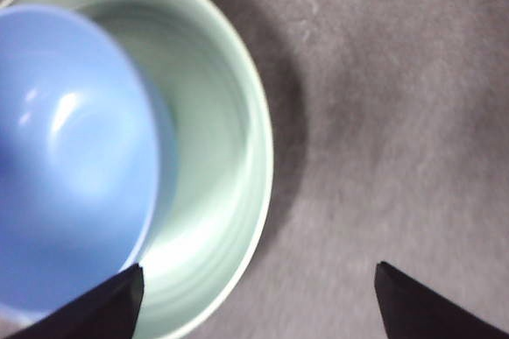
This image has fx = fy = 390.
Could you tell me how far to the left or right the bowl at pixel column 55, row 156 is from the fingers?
Centering the tool tip on the bowl at pixel column 55, row 156 calls for a sideways translation of 0.123 m left.
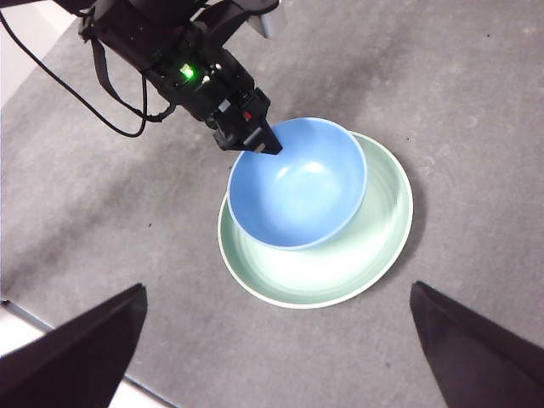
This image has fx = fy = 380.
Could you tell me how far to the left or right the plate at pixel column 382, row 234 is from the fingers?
Centering the tool tip on the plate at pixel column 382, row 234 calls for a sideways translation of 0.101 m right.
